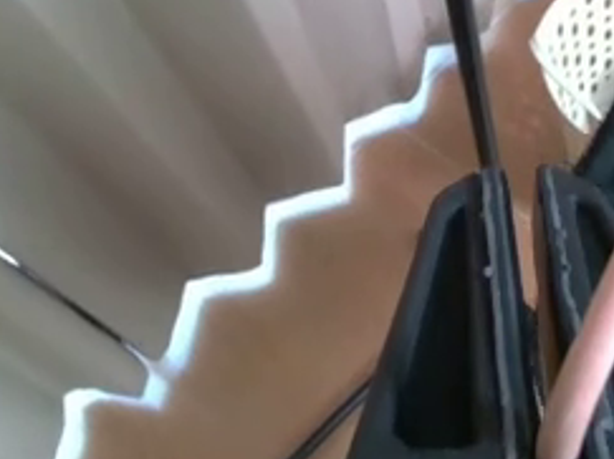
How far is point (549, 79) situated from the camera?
1063 millimetres

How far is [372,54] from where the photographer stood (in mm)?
1355

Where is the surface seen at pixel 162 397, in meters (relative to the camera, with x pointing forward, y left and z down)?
(1.366, 0.220, 0.268)

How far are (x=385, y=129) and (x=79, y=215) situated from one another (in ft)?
1.915

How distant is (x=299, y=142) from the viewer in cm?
136.7

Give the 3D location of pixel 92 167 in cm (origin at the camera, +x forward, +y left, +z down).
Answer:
(112.4, 26.8, -7.9)

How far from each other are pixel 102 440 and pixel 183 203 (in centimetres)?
40.3

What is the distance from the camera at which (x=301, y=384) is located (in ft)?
4.264

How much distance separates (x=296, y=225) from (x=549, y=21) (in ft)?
1.889

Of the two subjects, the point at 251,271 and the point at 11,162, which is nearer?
the point at 11,162

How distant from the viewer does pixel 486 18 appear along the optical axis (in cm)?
150.4

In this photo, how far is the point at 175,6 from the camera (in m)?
1.054

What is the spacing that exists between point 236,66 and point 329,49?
0.563ft

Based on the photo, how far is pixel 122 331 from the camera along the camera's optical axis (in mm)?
1358

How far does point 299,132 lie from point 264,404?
1.424 ft

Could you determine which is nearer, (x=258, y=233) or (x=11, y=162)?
(x=11, y=162)

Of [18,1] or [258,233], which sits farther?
[258,233]

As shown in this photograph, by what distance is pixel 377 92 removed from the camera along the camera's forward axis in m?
1.424

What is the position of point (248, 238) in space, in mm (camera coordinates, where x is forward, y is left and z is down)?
(1432, 91, 15)

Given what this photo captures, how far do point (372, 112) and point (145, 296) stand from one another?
0.488 m

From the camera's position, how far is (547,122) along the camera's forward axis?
1.395m
